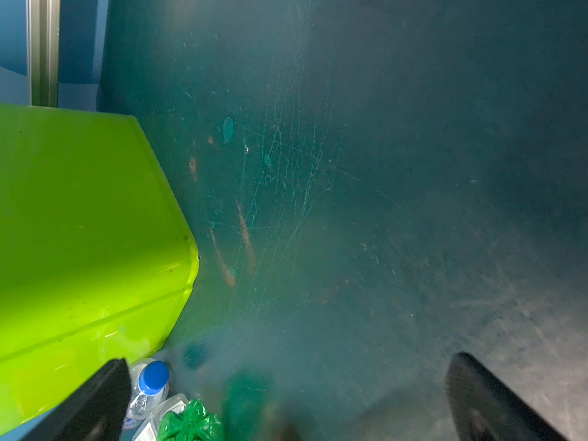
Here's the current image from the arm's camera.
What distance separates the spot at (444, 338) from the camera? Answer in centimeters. 16.4 cm
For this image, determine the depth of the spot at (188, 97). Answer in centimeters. 29.5 cm
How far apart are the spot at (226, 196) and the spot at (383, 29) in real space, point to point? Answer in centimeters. 17.0 cm
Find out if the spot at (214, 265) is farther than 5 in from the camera yes
